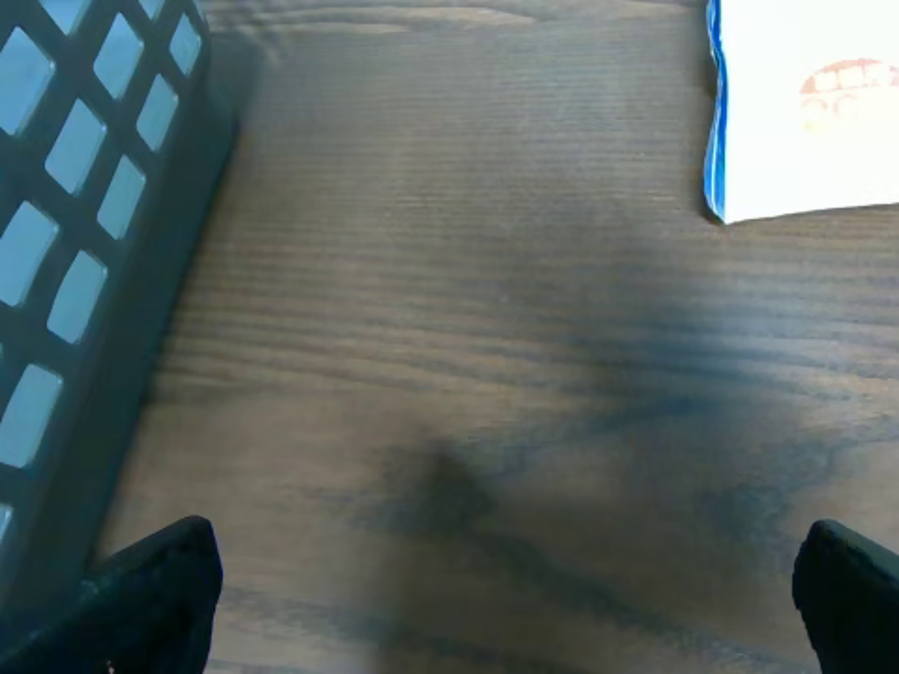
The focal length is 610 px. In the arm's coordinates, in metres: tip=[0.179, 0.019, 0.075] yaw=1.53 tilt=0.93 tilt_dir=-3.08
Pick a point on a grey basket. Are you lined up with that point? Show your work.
Grey basket: at (68, 133)
Going straight down, the gripper lands at: (538, 594)
Gap right in the picture ≈ -0.118 m
Gap up in the picture ≈ 0.109 m
Picture right, in the arm's axes = (cos(yaw), sin(yaw)) = (cos(1.53), sin(1.53)) = (0.041, 0.999)
Picture up, in the arm's axes = (-sin(yaw), cos(yaw)) = (-0.999, 0.041)
Move = gap right × picture right + gap up × picture up = -0.118 × (0.041, 0.999) + 0.109 × (-0.999, 0.041) = (-0.114, -0.113) m
New position = tip + move = (0.179, 0.019) + (-0.114, -0.113) = (0.065, -0.094) m
Distance to move = √((-0.114)² + (-0.113)²) = 0.161 m
Lined up (within 0.02 m)? 0.161 ≥ 0.02, so no
